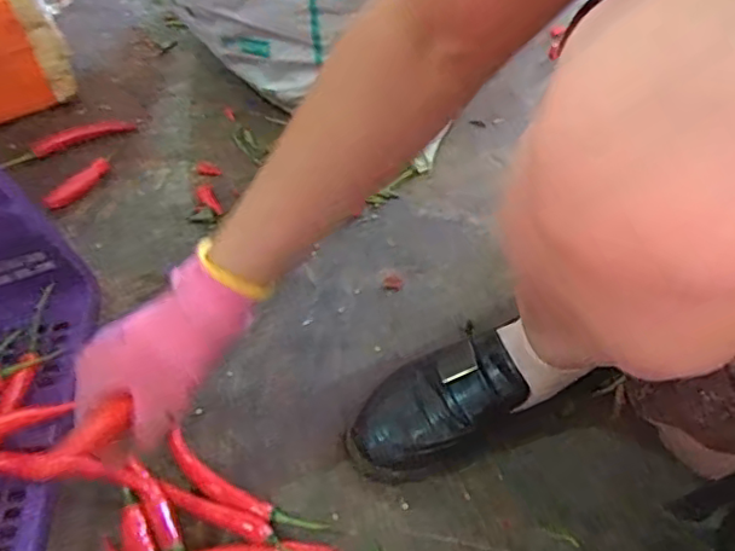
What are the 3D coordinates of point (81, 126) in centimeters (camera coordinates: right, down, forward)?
(-33.6, -17.6, 81.2)

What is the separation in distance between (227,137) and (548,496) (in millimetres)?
523

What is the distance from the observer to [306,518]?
524 millimetres

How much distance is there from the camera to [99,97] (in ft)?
2.870

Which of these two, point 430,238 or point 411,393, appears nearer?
point 411,393

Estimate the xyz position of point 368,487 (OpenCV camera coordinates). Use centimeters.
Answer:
(0.0, 16.9, 54.9)

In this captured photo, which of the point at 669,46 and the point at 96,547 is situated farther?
the point at 96,547

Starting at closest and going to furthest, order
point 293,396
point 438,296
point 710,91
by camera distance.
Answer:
point 710,91 < point 293,396 < point 438,296

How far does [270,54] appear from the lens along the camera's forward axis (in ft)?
2.450

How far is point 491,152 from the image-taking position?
0.825 m

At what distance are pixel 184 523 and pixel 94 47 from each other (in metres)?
0.694

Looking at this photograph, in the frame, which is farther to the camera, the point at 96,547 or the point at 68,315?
the point at 68,315

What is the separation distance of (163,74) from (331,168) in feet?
1.969

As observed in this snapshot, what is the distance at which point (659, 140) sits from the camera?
17.0 centimetres

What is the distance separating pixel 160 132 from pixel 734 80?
75.6cm

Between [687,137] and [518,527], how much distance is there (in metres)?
0.425

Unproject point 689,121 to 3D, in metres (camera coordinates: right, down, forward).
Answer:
(0.077, -0.037, 0.165)

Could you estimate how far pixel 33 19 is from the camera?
0.770m

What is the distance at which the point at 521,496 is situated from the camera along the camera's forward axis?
0.537m

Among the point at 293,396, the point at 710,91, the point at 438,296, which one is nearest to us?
the point at 710,91

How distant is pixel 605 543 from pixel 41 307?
1.699 feet

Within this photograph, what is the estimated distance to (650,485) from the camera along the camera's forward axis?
0.537 m

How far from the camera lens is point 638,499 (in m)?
0.532
